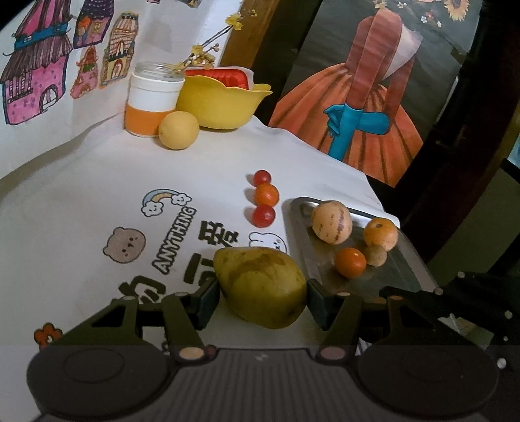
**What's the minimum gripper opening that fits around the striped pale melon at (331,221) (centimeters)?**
about 4.6 cm

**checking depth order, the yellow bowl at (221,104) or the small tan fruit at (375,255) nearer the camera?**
the small tan fruit

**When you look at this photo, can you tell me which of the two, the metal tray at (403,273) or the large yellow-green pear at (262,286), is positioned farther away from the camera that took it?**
the metal tray

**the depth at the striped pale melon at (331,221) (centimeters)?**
about 25.4 cm

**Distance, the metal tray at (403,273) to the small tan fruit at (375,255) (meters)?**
about 0.068 m

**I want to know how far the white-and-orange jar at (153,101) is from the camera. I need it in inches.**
about 11.0 in

